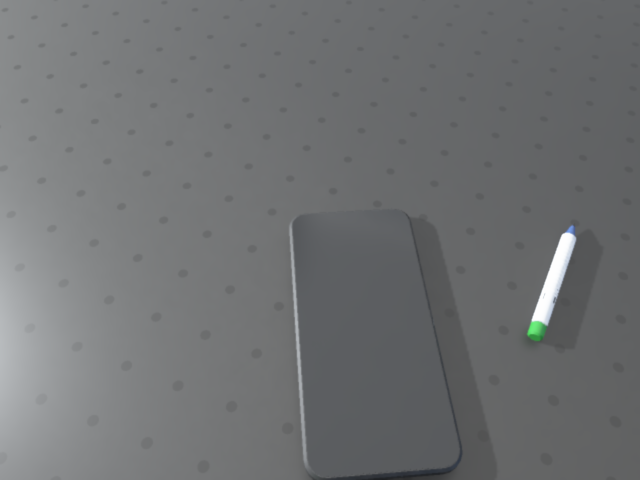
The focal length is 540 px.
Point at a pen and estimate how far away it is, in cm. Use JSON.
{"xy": [552, 285], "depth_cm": 31.1}
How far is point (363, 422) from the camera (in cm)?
26.4
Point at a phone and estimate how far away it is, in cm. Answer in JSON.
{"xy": [368, 351], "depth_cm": 28.6}
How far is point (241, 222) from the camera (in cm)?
34.5
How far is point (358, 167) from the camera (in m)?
0.37
